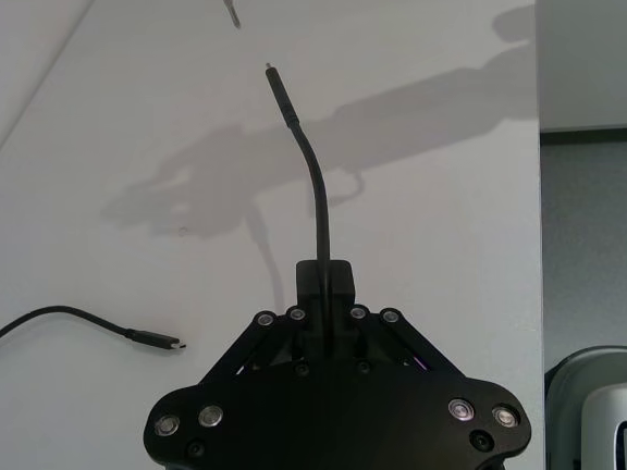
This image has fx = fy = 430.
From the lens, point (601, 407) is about 67.3 centimeters away.
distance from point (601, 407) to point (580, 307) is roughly 39.9 centimeters
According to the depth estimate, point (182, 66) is 40.6 centimeters from the camera.
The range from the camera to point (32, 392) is 27.6 centimeters.
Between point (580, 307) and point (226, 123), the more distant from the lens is point (580, 307).
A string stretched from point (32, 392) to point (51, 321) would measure 4.7 centimeters.
